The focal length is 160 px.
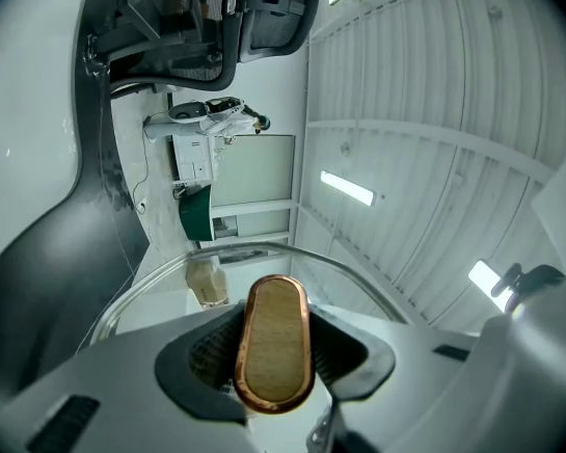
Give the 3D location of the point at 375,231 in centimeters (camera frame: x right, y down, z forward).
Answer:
(138.9, 6.8, 217.8)

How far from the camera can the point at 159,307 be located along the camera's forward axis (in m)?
0.850

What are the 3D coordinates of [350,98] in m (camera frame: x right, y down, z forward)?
(1.118, -2.091, 2.043)

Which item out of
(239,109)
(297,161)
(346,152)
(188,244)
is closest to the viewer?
(239,109)

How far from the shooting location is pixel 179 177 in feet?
8.257

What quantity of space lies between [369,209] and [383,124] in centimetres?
120.8

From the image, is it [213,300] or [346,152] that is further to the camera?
[213,300]

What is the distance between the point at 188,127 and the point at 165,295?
1.786m

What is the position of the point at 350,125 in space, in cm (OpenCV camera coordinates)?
(101.9, -151.4, 202.4)

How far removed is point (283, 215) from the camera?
4.361 m

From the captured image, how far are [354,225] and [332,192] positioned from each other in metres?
0.825

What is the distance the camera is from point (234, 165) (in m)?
3.223

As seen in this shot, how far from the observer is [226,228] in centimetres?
400.2

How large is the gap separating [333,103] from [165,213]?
3458 mm

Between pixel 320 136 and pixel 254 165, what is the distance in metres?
1.564

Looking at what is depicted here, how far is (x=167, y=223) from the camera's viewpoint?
80.25 inches

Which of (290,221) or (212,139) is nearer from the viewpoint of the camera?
(212,139)

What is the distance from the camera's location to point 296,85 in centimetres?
265.8

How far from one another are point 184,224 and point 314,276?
348.8 cm

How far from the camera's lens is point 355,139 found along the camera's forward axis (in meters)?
2.154

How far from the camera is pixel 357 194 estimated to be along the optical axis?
197.3 cm

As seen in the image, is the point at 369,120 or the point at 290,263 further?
the point at 290,263

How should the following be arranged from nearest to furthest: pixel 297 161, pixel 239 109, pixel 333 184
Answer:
pixel 239 109, pixel 333 184, pixel 297 161
